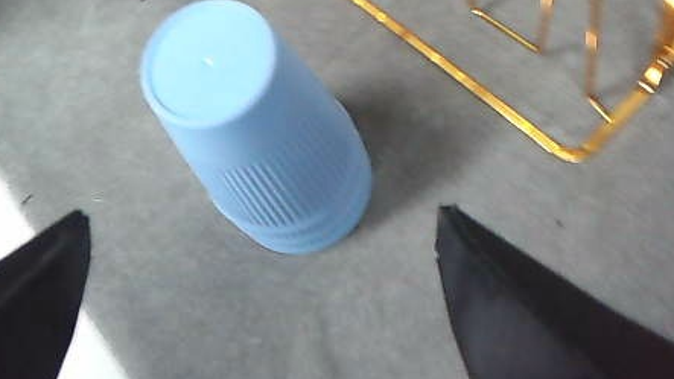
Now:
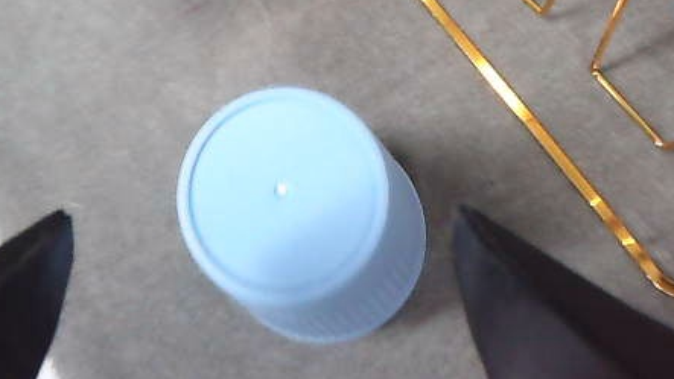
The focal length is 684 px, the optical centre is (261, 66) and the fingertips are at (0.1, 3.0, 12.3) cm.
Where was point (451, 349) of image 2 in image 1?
[405, 239]
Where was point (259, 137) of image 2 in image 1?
[194, 37]
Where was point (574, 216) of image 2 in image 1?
[481, 119]
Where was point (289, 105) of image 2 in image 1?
[211, 14]
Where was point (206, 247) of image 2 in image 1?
[172, 108]
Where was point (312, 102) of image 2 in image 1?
[228, 8]
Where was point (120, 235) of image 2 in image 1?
[136, 214]
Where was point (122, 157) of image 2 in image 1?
[129, 156]
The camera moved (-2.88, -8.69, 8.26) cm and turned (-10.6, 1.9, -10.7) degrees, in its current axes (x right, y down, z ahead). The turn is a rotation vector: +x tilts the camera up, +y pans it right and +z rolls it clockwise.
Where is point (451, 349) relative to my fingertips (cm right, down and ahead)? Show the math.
Same point in image 1: (405, 239)
Lens distortion: small
Corrected for the turn = (405, 239) rotated by (10.6, -1.9, 10.7) degrees = (356, 130)
Disparity in y = 130 - 349 = -219 px
Pixels from centre = 130 - 66 = 64 px
Depth = (focal length * move down - pixels from centre * move ahead) / disparity = (684 * (-8.69) - 64 * 8.26) / (-219) = (-5943.96 - 528.64) / (-219) = -6472.6 / (-219) = 29.6 cm
Right of the camera = (x - centre x) * depth / focal length = (451 - 261) * 29.6 / 684 = 8.2 cm
Down from the camera = (y - centre y) * depth / focal length = (349 - 66) * 29.6 / 684 = 12.2 cm
Offset = (right, down, depth) - fingertips = (8.2, 12.2, 29.6) - (0.1, 3.0, 12.3) = (8.1, 9.2, 17.3) cm
If I closed now, would that point be between the fingertips? no
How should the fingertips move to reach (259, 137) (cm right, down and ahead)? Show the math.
Same point in image 1: (194, 37)
Lens distortion: small
Corrected for the turn = (194, 37) rotated by (10.6, -1.9, 10.7) degrees = (188, -107)
Disparity in y = -107 - 137 = -244 px
Pixels from centre = -107 - 66 = -173 px
Depth = (focal length * move down - pixels from centre * move ahead) / disparity = (684 * (-8.69) - (-173) * 8.26) / (-244) = (-5943.96 - (-1428.98)) / (-244) = -4514.98 / (-244) = 18.5 cm
Right of the camera = (x - centre x) * depth / focal length = (259 - 261) * 18.5 / 684 = -0.1 cm
Down from the camera = (y - centre y) * depth / focal length = (137 - 66) * 18.5 / 684 = 1.9 cm
Offset = (right, down, depth) - fingertips = (-0.1, 1.9, 18.5) - (0.1, 3.0, 12.3) = (-0.2, -1.1, 6.2) cm
If I closed now, would that point be between the fingertips? no
